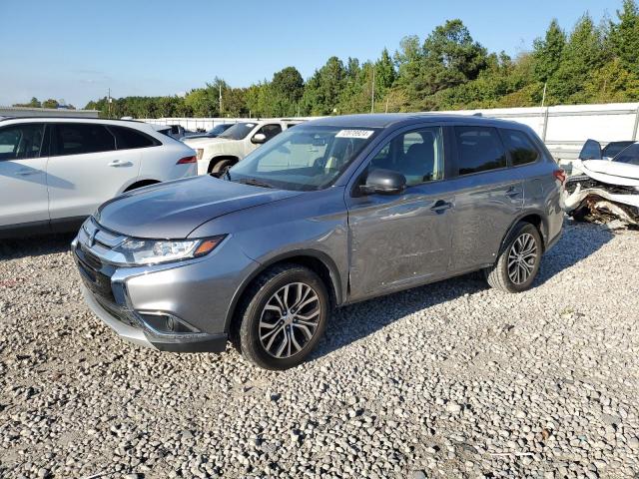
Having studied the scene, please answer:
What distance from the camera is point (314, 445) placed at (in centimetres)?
282

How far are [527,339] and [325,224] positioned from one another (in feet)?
6.74

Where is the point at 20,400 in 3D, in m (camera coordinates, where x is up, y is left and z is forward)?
(-1.01, 1.87, 3.17)

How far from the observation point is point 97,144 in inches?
258

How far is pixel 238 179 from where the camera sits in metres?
4.32

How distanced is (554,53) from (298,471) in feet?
163

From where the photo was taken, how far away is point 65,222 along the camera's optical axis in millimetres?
6207

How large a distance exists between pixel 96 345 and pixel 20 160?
127 inches

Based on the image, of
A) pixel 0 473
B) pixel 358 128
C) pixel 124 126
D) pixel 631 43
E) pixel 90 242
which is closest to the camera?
pixel 0 473

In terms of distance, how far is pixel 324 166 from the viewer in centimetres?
404

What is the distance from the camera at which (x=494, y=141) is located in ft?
16.5

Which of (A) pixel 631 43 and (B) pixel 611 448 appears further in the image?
(A) pixel 631 43

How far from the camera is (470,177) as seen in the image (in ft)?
15.2

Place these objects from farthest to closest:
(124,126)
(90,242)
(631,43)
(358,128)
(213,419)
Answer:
(631,43), (124,126), (358,128), (90,242), (213,419)

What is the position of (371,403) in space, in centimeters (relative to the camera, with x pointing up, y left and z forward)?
(-105, -34, 324)

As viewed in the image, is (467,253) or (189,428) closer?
(189,428)

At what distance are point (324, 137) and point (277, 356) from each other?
6.52 feet

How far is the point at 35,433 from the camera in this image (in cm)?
286

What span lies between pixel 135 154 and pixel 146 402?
14.4 feet

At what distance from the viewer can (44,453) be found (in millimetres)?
2701

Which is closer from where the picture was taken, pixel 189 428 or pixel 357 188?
pixel 189 428

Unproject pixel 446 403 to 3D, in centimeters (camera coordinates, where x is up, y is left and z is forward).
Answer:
(-106, -82, 326)

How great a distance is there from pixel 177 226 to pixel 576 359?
315cm
